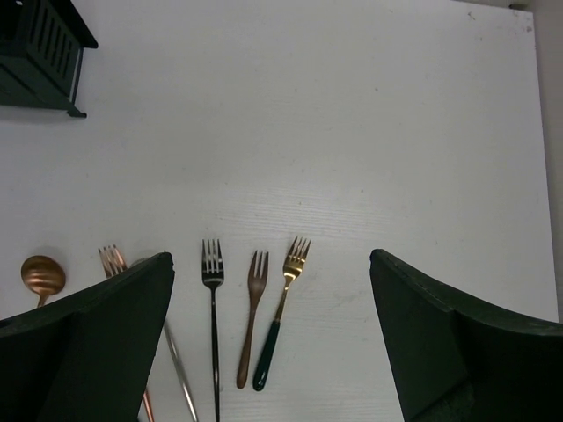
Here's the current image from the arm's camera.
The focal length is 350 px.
How far is the gold fork at x=297, y=252 from my fingertips in inches? A rough figure will do.
=> 12 in.
Looking at this photo, what's the depth of the copper fork at x=257, y=272 in inches? A rough figure will do.
=> 17 in.
What is the lateral distance, with direction, from the gripper tips to the copper fork at x=257, y=272 in inches? A rough figure will do.
=> Left: 1 in.
Which direction and how far sideways to align the fingertips with the black container at x=46, y=35 in inches? A rough figure will do.
=> Left: 10 in.
Determine the axial distance between the fingertips and the black container at x=46, y=35. [inches] A rough figure will do.
=> 12 in.
